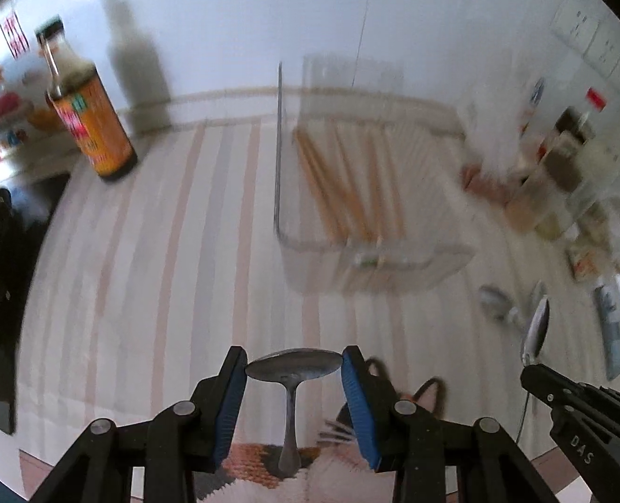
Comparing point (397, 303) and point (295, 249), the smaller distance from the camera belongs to point (295, 249).
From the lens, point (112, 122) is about 244mm away.
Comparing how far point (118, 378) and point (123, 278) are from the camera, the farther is point (123, 278).
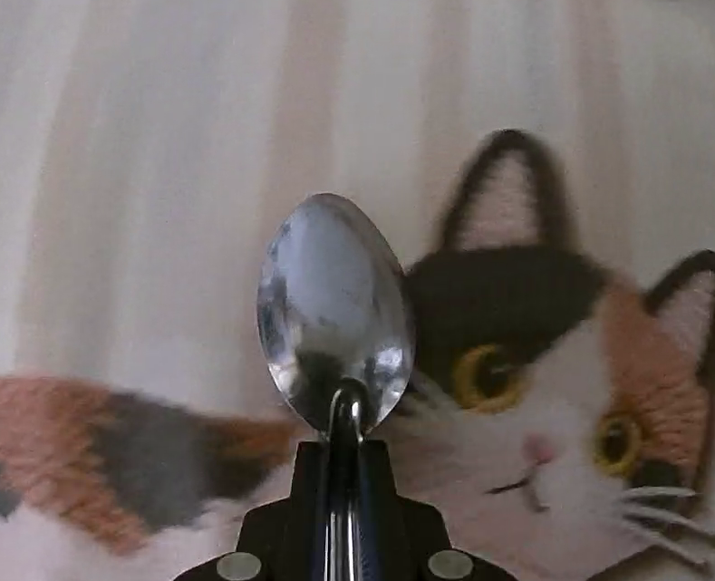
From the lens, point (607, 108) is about 135mm away.
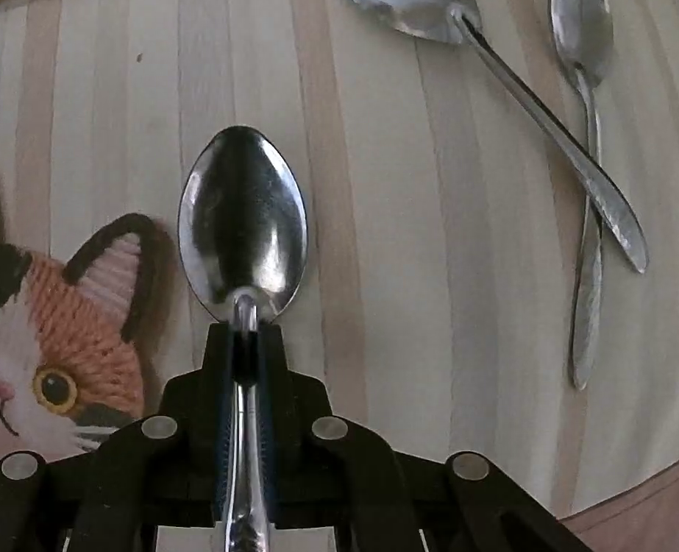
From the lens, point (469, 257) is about 129mm away.
